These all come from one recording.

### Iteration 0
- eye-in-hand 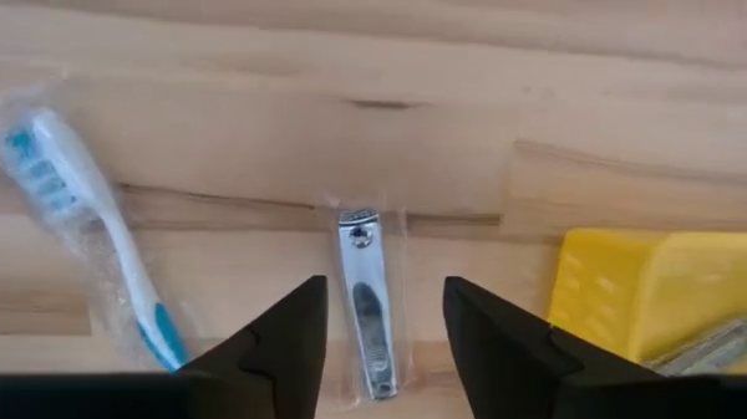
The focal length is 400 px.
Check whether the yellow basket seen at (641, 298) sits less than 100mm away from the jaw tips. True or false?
true
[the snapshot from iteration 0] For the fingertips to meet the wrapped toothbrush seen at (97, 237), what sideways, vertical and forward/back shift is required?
98mm to the left, then 5mm up, then 33mm forward

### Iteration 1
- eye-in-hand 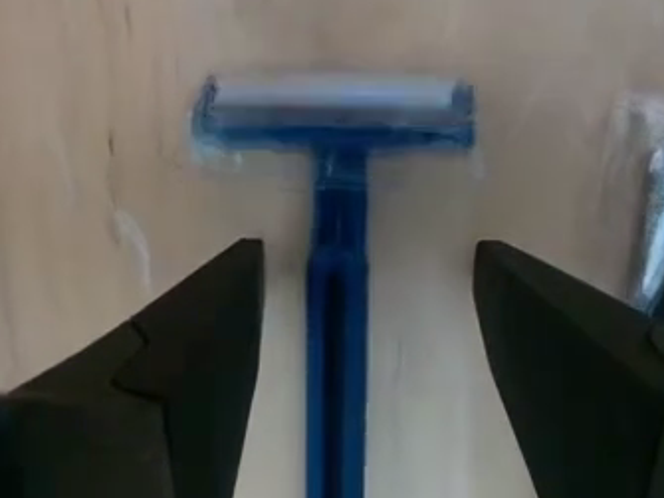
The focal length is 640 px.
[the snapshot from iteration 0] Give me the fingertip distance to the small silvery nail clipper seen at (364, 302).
38mm

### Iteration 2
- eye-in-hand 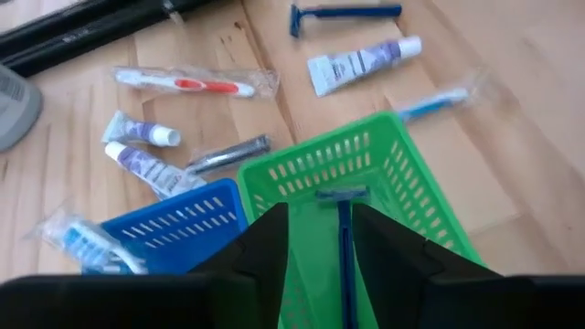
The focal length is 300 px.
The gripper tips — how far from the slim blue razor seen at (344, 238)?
115mm
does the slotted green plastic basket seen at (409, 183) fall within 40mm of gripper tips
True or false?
false

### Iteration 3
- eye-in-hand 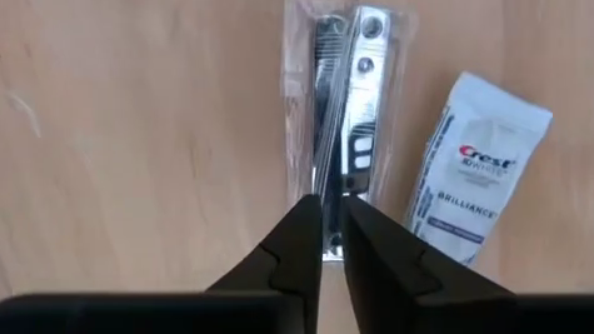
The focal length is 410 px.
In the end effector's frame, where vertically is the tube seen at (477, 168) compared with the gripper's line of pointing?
5mm up

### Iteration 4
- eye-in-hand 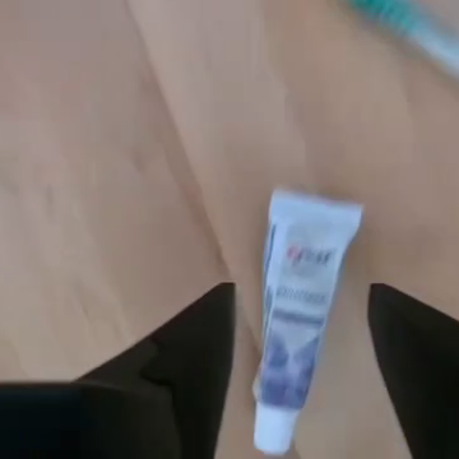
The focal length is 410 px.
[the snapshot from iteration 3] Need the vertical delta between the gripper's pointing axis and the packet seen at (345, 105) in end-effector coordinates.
25mm up

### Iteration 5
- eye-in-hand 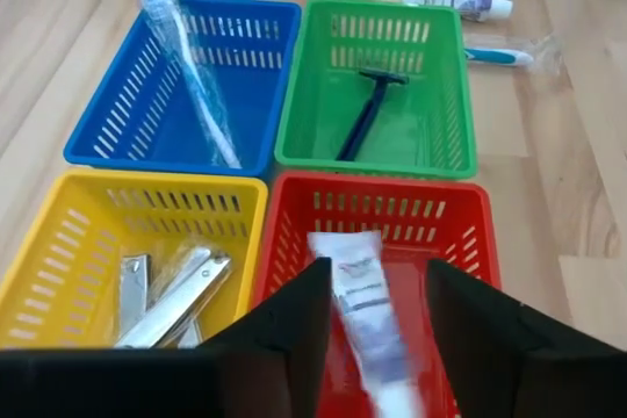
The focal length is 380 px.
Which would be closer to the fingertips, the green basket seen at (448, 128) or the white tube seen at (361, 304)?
the white tube
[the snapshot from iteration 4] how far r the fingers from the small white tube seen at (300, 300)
50mm
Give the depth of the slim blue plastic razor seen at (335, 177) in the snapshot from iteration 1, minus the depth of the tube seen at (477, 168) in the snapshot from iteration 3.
-23mm
